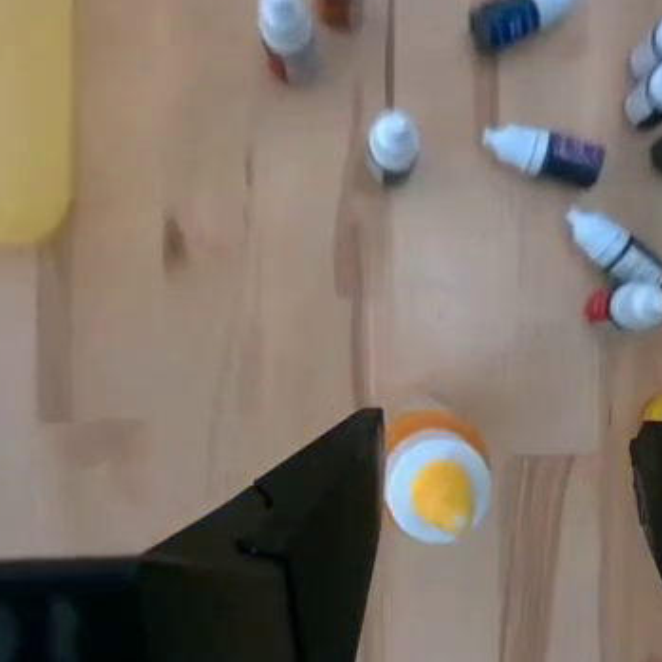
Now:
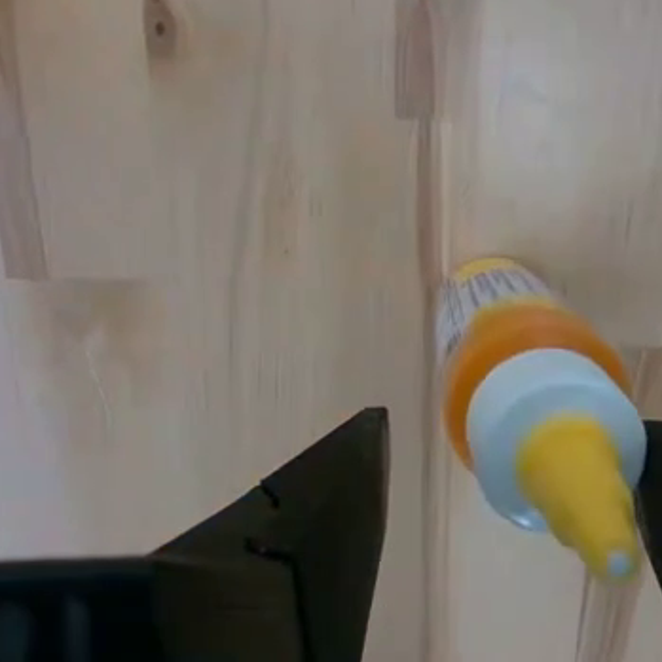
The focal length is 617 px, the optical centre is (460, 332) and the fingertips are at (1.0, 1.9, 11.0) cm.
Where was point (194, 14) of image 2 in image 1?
[197, 235]
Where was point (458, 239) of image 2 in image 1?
[381, 381]
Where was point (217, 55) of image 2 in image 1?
[211, 262]
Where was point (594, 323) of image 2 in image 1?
[483, 434]
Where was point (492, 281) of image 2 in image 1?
[405, 403]
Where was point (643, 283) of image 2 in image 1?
[520, 407]
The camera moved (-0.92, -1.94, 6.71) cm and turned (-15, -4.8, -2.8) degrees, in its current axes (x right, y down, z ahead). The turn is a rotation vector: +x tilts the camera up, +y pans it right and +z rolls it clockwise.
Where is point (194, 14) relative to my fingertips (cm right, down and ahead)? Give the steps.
Match in image 1: (197, 235)
Lens distortion: small
With the camera's turn undone = (197, 235) rotated by (15, 4.8, 2.8) degrees = (247, 52)
Parallax in x = 247 - 194 = 53 px
Pixels from centre = 247 - 460 = -213 px
Depth = (focal length * move right - pixels from centre * move ahead) / parallax = (617 * (-0.92) - (-213) * 6.71) / 53 = (-567.64 - (-1429.23)) / 53 = 861.59 / 53 = 16.3 cm
Right of the camera = (x - centre x) * depth / focal length = (194 - 460) * 16.3 / 617 = -7.0 cm
Down from the camera = (y - centre y) * depth / focal length = (14 - 332) * 16.3 / 617 = -8.4 cm
From the fingertips = (right, down, depth) - fingertips = (-7.0, -8.4, 16.3) - (1.0, 1.9, 11.0) = (-8.0, -10.3, 5.3) cm
Between the fingers? no
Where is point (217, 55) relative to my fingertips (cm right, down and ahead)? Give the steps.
Match in image 1: (211, 262)
Lens distortion: small
With the camera's turn undone = (211, 262) rotated by (15, 4.8, 2.8) degrees = (263, 83)
Parallax in x = 263 - 217 = 46 px
Pixels from centre = 263 - 460 = -197 px
Depth = (focal length * move right - pixels from centre * move ahead) / parallax = (617 * (-0.92) - (-197) * 6.71) / 46 = (-567.64 - (-1321.87)) / 46 = 754.23 / 46 = 16.4 cm
Right of the camera = (x - centre x) * depth / focal length = (217 - 460) * 16.4 / 617 = -6.5 cm
Down from the camera = (y - centre y) * depth / focal length = (55 - 332) * 16.4 / 617 = -7.4 cm
From the fingertips = (right, down, depth) - fingertips = (-6.5, -7.4, 16.4) - (1.0, 1.9, 11.0) = (-7.5, -9.3, 5.4) cm
Between the fingers? no
